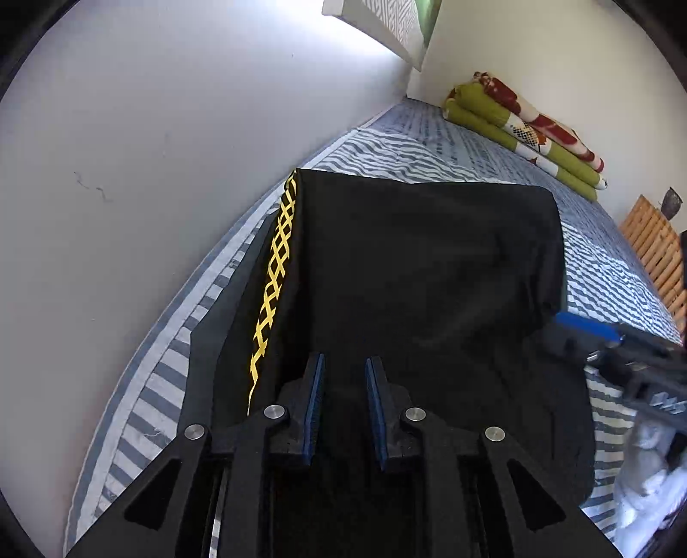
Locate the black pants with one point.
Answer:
(421, 275)

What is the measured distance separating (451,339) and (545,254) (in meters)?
0.124

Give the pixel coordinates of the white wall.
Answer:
(129, 150)

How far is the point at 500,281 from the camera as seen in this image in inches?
6.84

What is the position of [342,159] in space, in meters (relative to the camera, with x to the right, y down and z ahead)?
(-0.003, -0.199, 0.367)

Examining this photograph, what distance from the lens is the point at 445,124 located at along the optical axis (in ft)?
2.777

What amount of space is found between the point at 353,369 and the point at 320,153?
0.346 m

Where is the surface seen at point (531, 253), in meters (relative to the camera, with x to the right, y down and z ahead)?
(0.155, -0.031, 0.179)

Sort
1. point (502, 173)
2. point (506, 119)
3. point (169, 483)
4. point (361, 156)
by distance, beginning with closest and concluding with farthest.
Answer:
point (169, 483) → point (361, 156) → point (502, 173) → point (506, 119)

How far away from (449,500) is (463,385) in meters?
0.109

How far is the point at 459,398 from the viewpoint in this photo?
0.130 m

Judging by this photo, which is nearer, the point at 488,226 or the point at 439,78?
the point at 488,226

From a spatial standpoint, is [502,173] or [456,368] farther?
[502,173]

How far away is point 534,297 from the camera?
17.2 centimetres

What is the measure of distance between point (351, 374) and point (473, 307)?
0.094m

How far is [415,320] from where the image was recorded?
154 mm

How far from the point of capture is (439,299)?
0.162 m

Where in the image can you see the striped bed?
(163, 386)

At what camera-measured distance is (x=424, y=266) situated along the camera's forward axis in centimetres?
17.0

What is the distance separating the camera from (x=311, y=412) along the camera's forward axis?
7.6cm
